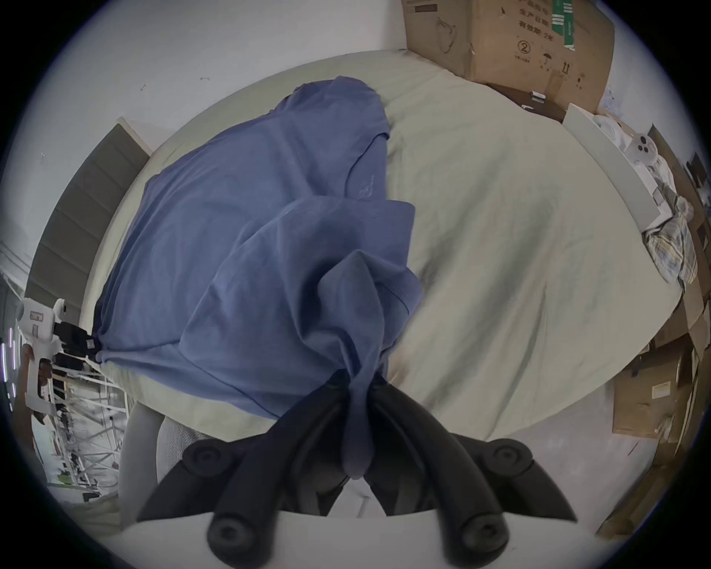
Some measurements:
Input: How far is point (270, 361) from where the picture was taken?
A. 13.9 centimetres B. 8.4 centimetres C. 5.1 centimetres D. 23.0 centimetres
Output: A
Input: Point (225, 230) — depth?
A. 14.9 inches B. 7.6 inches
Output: B
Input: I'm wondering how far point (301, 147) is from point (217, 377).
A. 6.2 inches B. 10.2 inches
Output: B
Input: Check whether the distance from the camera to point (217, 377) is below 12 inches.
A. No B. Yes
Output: B
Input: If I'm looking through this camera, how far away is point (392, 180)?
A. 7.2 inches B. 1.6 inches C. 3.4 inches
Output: A
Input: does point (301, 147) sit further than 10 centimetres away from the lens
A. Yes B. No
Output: A
